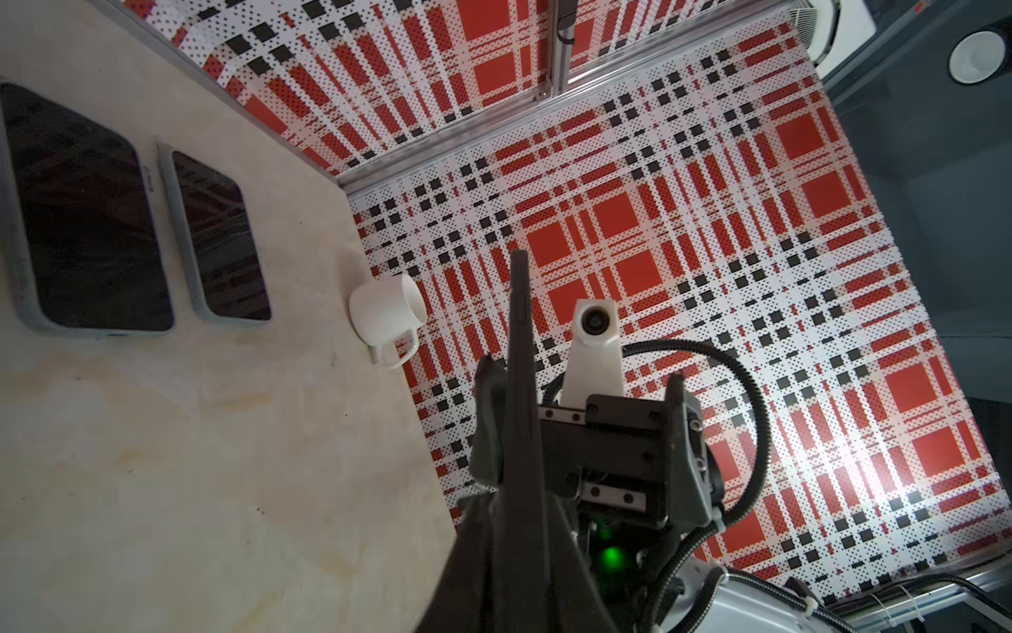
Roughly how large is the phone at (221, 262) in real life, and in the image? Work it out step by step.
Physical size ~ 14.8 cm
Edge pixels: (197, 161), (236, 324)
Size in the image = sqrt((236 - 197)**2 + (324 - 161)**2) = 168 px
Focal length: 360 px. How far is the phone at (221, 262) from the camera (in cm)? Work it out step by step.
Depth = focal length * physical size / size in the image = 360 * 14.8 / 168 = 31.7 cm
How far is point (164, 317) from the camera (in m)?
0.249
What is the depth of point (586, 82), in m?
0.689
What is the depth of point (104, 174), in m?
0.243
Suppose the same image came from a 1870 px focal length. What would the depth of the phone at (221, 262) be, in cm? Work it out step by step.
Depth = focal length * physical size / size in the image = 1870 * 14.8 / 168 = 164.7 cm
